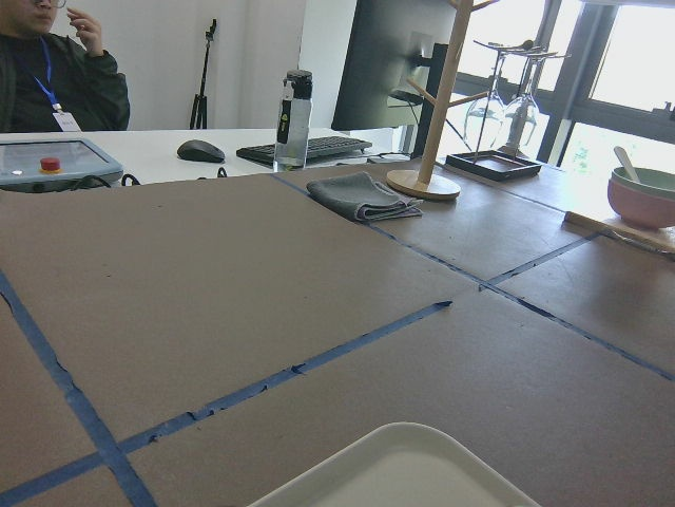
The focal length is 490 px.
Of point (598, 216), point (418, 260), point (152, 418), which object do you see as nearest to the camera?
point (152, 418)

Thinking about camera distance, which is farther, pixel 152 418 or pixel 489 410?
pixel 489 410

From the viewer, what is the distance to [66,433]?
0.27 m

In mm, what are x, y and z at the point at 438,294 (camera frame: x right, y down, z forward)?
(100, 38, 488)

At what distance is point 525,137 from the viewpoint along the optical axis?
3.720ft

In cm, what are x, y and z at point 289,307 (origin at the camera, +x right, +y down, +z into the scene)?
(-4.2, 4.4, 42.2)

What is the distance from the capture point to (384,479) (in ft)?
0.89

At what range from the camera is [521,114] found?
3.620 feet

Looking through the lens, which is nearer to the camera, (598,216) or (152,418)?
(152,418)

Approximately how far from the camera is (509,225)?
729 mm

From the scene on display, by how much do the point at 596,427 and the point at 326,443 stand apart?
19.4 cm

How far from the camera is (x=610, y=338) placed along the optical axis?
0.46 metres

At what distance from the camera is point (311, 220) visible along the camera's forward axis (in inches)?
24.36

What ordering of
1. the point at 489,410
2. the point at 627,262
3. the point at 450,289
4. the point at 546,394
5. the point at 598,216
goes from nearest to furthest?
the point at 489,410, the point at 546,394, the point at 450,289, the point at 627,262, the point at 598,216

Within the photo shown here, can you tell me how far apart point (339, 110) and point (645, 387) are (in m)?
0.76

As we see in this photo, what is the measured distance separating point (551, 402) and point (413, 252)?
0.828 feet

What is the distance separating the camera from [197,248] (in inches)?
19.57

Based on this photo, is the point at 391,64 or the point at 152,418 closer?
the point at 152,418

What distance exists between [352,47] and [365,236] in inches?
19.99

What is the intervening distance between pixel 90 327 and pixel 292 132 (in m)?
0.73

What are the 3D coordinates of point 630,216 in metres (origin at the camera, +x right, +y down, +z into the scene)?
(0.455, -0.063, 0.762)

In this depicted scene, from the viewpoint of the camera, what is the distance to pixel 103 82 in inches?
58.54

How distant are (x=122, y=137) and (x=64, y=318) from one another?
0.98 metres
